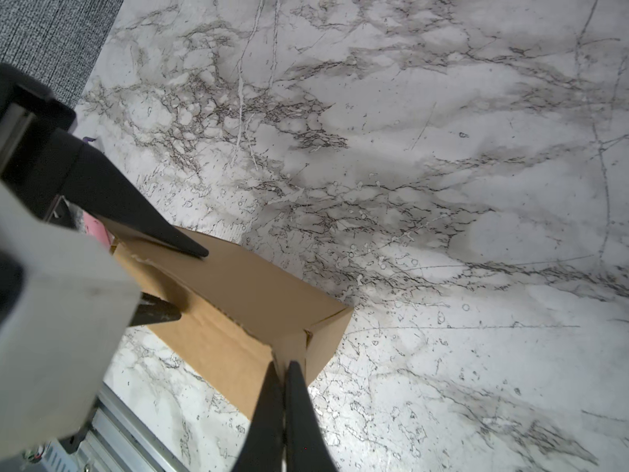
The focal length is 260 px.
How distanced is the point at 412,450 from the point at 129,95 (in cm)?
59.9

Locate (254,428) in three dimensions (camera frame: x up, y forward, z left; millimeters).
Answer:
(-45, 66, 15)

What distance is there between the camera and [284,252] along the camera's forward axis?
11.92 inches

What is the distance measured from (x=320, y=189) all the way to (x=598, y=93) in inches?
9.97

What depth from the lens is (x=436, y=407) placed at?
245mm

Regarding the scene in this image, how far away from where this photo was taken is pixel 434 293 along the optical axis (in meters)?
0.259

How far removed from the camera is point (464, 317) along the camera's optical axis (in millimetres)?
250

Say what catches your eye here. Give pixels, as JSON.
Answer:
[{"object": "paper box", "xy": [247, 286]}]

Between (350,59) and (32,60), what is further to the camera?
(32,60)

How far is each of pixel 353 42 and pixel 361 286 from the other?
0.901 ft

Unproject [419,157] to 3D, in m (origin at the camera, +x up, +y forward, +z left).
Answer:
(0.077, 0.282, -0.106)

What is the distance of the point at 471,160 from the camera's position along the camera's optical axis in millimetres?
269

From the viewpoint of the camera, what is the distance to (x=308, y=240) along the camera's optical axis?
11.72 inches

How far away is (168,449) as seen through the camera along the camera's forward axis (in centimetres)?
30.0

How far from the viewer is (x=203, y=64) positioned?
387 mm

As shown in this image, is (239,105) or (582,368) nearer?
(582,368)

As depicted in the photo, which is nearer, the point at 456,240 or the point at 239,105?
the point at 456,240

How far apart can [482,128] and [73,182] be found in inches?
12.61
